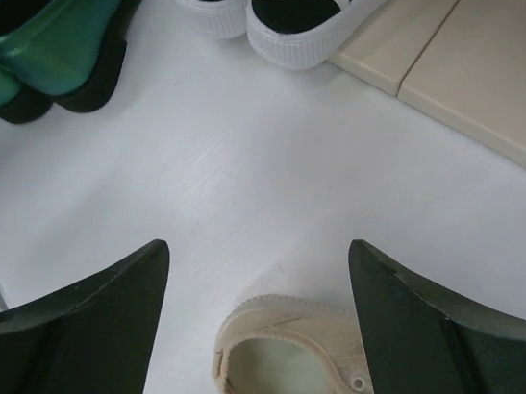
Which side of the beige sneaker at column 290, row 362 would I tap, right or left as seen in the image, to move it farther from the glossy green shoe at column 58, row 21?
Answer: left
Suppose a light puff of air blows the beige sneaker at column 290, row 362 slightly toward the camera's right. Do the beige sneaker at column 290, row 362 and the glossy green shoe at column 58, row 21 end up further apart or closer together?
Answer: further apart
